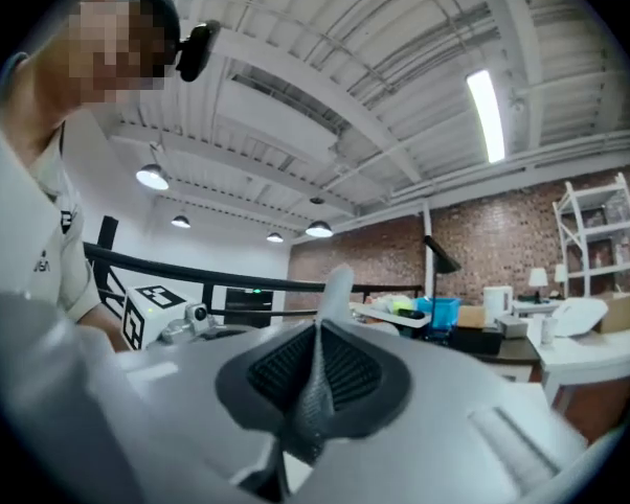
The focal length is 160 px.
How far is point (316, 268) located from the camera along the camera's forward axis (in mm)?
5039

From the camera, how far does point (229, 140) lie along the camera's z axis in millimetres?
2094

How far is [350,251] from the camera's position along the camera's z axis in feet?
13.092

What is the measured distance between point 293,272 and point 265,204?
291.9 centimetres

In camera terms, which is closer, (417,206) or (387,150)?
(387,150)

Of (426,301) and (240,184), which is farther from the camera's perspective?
(240,184)

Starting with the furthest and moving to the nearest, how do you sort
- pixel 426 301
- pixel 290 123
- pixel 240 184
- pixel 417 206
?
pixel 240 184 → pixel 417 206 → pixel 290 123 → pixel 426 301

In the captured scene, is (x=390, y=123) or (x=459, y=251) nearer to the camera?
(x=390, y=123)

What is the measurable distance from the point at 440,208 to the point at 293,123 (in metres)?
2.732

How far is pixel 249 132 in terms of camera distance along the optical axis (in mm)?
1716

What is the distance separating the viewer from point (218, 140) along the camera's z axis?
2065 millimetres

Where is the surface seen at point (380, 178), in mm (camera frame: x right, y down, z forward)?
(1231, -1384, 2650)

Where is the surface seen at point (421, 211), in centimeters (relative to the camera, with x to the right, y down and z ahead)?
(204.2, -76.1, 261.8)

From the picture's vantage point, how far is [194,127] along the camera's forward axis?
66.96 inches

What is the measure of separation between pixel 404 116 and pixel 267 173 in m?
2.424

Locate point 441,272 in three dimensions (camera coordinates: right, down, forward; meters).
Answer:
(0.653, 0.112, 0.684)

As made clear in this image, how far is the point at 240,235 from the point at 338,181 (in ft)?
13.946

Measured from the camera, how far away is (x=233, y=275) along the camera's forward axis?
885mm

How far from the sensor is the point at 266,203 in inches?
174.10

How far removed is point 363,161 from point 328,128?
94.7 cm

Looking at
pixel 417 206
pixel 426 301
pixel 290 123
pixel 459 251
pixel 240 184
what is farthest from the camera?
pixel 240 184

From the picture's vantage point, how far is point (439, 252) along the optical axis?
65.3 cm

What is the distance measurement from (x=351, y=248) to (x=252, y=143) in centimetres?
316.9
